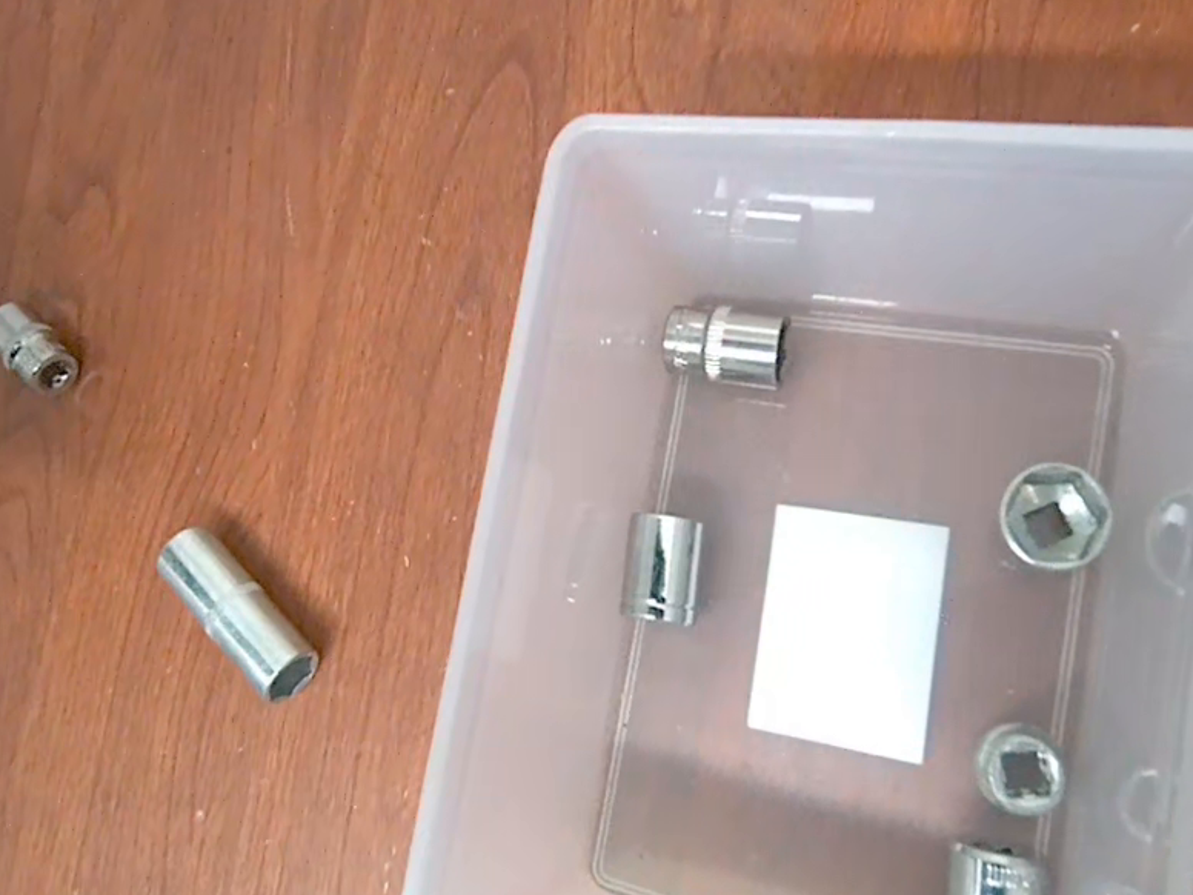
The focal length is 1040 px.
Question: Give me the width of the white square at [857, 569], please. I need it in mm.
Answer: Something like 35 millimetres.

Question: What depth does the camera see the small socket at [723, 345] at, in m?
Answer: Depth: 0.221 metres.

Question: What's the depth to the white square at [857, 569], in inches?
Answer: It's roughly 8.6 inches from the lens.

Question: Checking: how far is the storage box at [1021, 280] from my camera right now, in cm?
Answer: I'd say 19.3 centimetres.

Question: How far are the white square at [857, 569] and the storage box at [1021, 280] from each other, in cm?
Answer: Somewhere around 6.3 centimetres.

